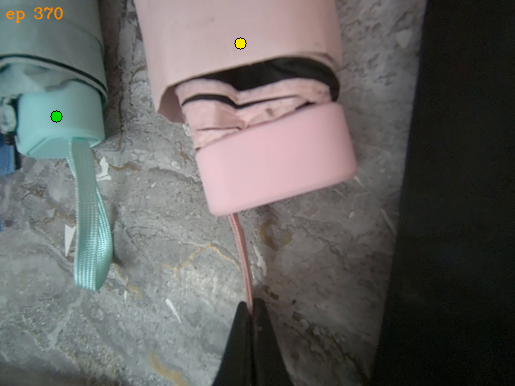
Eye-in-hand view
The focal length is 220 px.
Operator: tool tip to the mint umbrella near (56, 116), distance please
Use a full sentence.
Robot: The mint umbrella near (56, 116) is located 12.0 cm from the end effector's fingertips.
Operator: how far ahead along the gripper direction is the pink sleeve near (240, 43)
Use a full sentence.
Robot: Ignoring sideways offset, the pink sleeve near (240, 43) is ahead of the fingertips along the gripper's axis by 1.2 cm.
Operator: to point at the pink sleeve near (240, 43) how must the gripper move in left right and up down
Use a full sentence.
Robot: In the plane at right angles to the fingers, the tool must move to align with the pink sleeve near (240, 43) by 0.5 cm left and 9.6 cm up.
